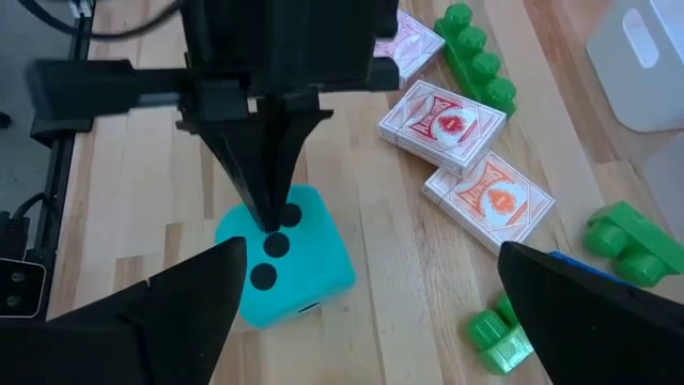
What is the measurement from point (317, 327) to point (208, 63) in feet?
0.70

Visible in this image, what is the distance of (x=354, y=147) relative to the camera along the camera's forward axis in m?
0.34

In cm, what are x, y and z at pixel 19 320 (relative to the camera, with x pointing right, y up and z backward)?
(-24.8, -9.7, -26.5)

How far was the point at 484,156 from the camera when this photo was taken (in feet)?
1.02

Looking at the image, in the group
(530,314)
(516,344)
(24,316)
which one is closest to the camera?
(530,314)

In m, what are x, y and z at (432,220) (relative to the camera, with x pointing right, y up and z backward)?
(0.080, -0.024, -0.310)

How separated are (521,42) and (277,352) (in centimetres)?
39.4

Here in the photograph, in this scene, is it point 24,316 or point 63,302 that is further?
point 63,302

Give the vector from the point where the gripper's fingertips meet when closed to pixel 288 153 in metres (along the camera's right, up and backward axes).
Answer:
(-0.041, 0.041, -0.085)

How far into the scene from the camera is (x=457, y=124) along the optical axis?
30.3 cm

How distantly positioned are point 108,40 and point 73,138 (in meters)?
0.13

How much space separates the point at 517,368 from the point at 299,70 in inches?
10.83

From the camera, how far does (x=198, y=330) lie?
78mm

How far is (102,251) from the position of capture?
1.010ft

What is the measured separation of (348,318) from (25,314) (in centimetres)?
25.4

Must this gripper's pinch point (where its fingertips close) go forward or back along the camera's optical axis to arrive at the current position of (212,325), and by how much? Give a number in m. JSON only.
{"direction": "back", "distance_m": 0.025}

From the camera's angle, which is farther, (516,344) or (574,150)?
(574,150)

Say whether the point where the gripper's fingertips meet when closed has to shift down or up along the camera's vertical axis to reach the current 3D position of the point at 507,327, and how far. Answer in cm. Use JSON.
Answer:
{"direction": "down", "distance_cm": 8.0}

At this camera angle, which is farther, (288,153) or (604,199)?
(604,199)

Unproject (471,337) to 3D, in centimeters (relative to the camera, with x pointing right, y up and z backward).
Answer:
(9.8, -10.9, -26.2)

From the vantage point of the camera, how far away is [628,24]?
1.009 ft

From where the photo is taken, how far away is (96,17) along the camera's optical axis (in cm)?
40.3

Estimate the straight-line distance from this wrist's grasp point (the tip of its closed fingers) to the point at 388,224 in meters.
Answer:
0.20

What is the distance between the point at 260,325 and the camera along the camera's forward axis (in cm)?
21.7

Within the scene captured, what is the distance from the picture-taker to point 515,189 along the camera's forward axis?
0.30 meters

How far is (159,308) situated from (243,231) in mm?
164

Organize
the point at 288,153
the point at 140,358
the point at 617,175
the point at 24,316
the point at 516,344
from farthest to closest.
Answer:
the point at 617,175, the point at 24,316, the point at 516,344, the point at 288,153, the point at 140,358
